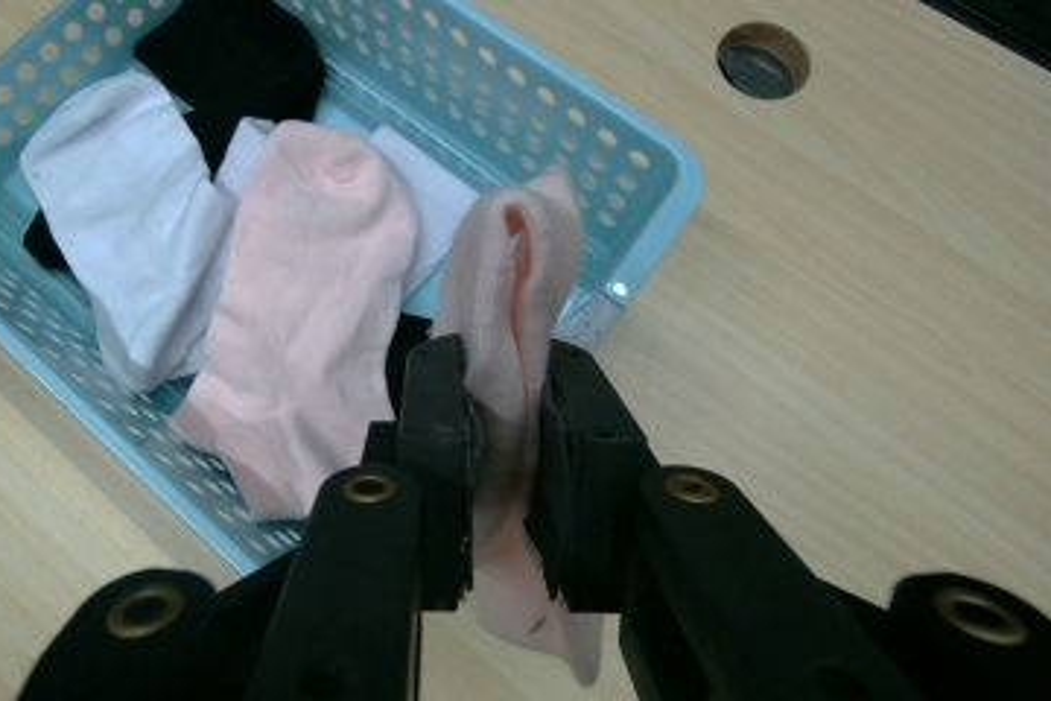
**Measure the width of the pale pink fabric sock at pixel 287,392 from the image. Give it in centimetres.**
Roughly 7.1 centimetres

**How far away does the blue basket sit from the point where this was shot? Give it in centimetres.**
Roughly 29.0 centimetres

